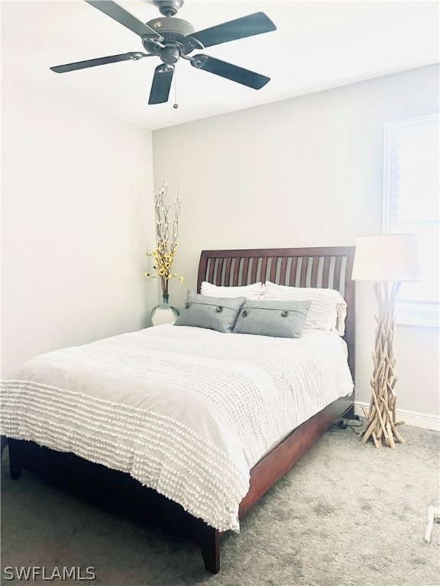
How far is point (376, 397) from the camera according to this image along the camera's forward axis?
3008mm

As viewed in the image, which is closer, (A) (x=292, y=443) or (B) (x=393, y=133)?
(A) (x=292, y=443)

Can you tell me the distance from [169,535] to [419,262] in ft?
7.27

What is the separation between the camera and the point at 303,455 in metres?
2.79

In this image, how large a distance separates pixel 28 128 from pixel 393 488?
378cm

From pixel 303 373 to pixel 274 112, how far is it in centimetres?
258

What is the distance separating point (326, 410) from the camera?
116 inches

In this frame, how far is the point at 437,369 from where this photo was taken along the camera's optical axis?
3.23 meters

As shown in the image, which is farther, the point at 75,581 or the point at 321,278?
the point at 321,278

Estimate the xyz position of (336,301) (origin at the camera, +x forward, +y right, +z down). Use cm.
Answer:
(336, 93, 7)

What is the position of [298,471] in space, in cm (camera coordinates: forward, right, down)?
(264, 49, 113)

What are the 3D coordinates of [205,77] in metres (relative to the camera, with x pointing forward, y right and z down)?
(3.35, -0.11, -1.72)

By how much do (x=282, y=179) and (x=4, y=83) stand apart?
244cm

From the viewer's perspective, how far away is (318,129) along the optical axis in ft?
12.1

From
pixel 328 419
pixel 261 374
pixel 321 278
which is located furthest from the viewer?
pixel 321 278

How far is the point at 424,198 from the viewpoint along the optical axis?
3.27m

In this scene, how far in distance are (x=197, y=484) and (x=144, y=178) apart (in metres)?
3.75

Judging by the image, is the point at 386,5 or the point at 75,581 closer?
the point at 75,581

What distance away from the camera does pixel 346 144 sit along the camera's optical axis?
356 cm

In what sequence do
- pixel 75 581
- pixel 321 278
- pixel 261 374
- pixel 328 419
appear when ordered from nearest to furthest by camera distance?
pixel 75 581
pixel 261 374
pixel 328 419
pixel 321 278

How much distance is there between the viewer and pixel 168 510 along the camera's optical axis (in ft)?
6.08

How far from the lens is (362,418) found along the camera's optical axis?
11.5 ft

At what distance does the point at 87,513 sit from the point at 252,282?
2424mm
